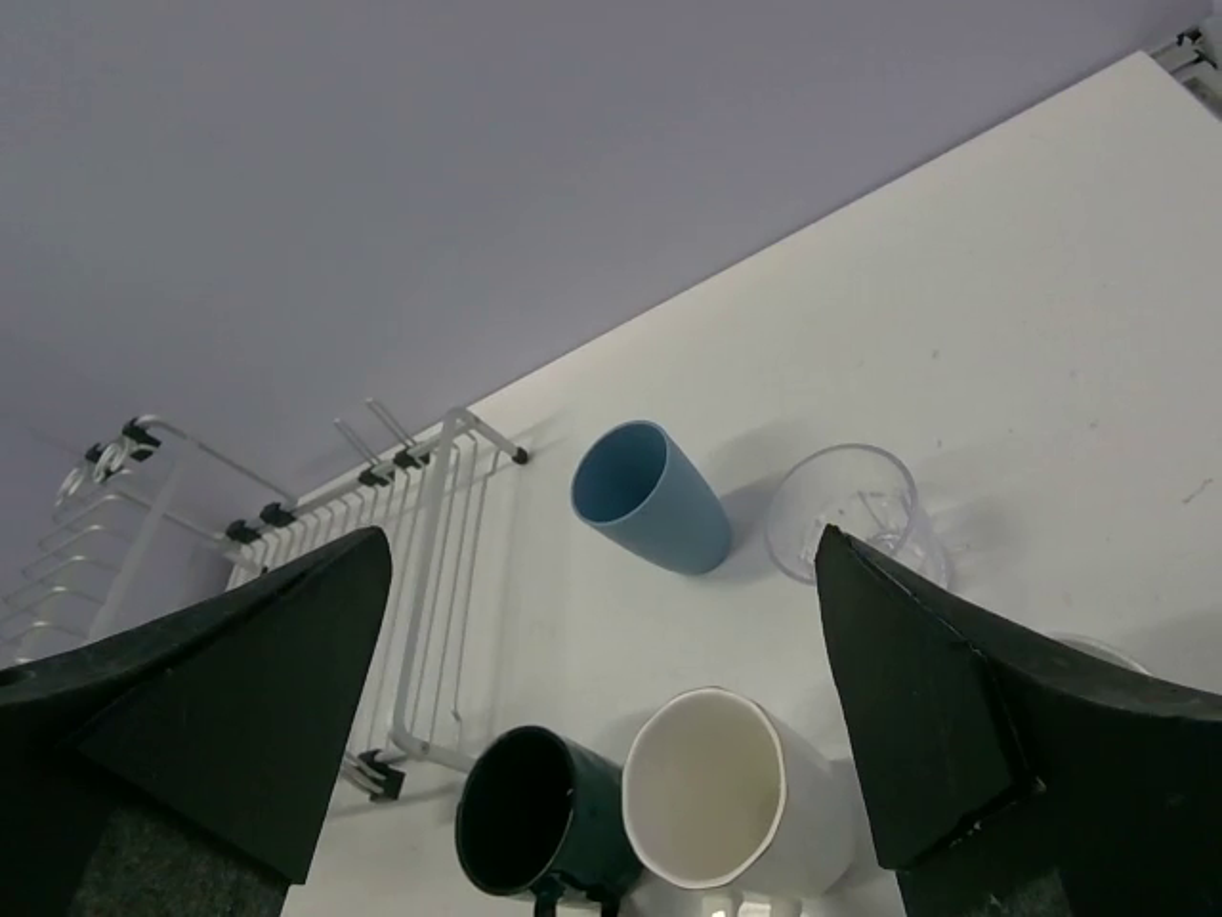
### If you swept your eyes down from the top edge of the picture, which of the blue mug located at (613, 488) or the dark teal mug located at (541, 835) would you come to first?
The blue mug

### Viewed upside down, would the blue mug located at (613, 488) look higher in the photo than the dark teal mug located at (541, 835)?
No

